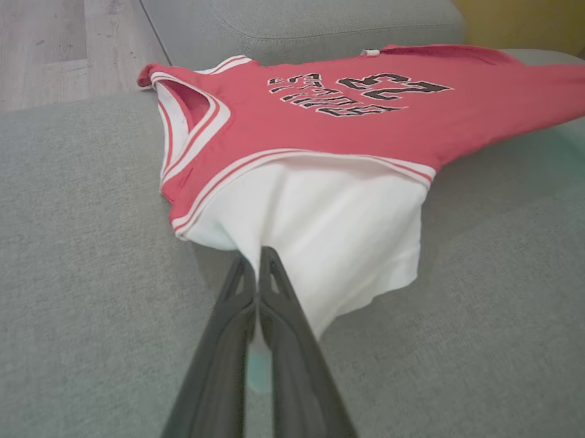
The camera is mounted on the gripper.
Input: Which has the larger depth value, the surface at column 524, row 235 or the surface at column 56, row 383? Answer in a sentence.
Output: I think the surface at column 524, row 235.
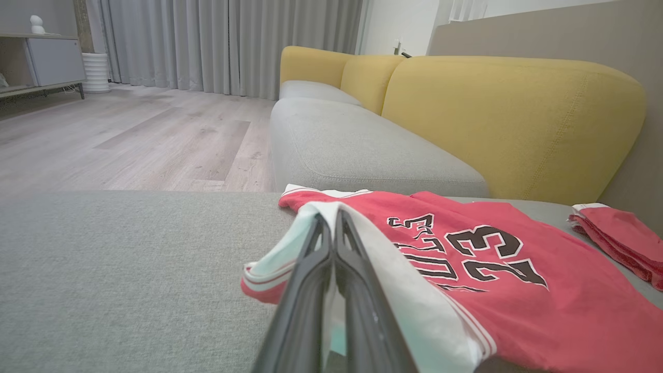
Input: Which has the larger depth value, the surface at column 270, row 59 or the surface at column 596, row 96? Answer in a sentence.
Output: I think the surface at column 270, row 59.
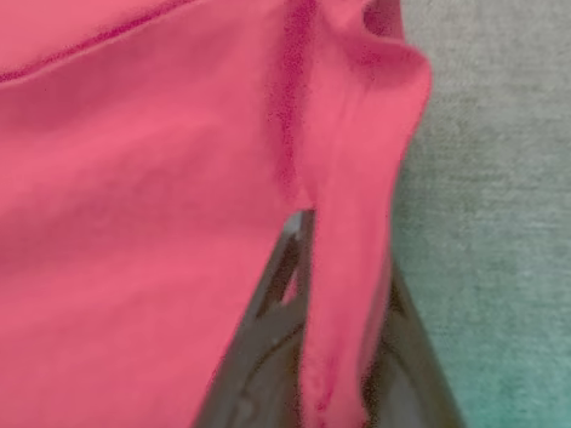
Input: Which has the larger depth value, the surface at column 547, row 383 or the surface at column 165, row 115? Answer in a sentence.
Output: I think the surface at column 165, row 115.
